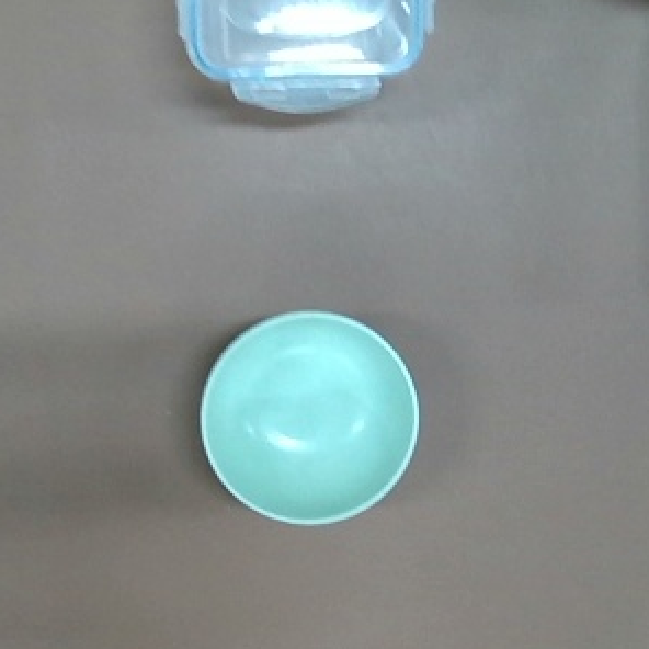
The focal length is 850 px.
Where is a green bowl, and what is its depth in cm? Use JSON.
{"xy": [310, 411], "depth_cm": 56.0}
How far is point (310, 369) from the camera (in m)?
0.554
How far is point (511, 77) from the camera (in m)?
0.534
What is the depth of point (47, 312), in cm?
56.4
